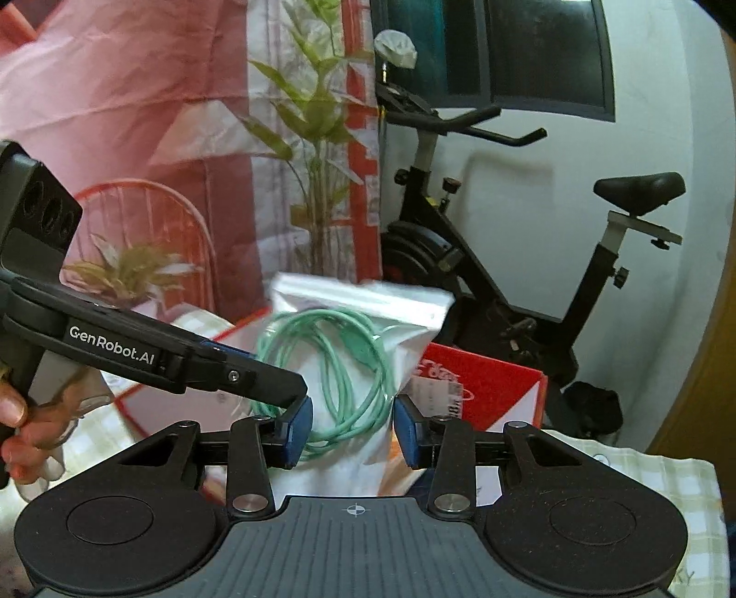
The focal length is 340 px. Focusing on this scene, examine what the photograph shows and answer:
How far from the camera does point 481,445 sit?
86mm

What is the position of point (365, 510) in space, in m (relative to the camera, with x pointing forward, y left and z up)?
(0.053, -0.002, -0.033)

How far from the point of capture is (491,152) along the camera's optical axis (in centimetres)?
101.5

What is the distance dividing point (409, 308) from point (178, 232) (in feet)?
1.961

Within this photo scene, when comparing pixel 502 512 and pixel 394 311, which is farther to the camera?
pixel 394 311

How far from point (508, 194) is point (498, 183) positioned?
2.00 inches

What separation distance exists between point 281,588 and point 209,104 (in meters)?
0.741

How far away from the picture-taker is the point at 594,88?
73.6cm

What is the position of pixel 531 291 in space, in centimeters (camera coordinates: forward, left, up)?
(107.6, -62.1, 10.4)

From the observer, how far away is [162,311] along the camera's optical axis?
0.633 meters

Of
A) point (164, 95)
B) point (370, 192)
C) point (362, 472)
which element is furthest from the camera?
point (370, 192)

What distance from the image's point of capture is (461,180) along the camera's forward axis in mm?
1138

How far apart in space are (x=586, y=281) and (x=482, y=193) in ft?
1.785

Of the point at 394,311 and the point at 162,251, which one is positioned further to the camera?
the point at 162,251

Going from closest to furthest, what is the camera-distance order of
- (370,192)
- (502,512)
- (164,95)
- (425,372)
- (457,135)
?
(502,512) → (425,372) → (164,95) → (370,192) → (457,135)

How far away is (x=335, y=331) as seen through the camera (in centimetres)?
17.5

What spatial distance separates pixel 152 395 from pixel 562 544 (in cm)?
31.0

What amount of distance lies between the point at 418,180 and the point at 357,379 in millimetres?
932

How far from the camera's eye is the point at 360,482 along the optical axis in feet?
0.461

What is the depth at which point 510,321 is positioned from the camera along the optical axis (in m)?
0.727

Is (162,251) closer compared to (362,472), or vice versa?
(362,472)

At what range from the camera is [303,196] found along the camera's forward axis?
78.5cm

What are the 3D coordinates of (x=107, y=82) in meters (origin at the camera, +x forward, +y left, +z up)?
(0.380, 0.437, 0.429)
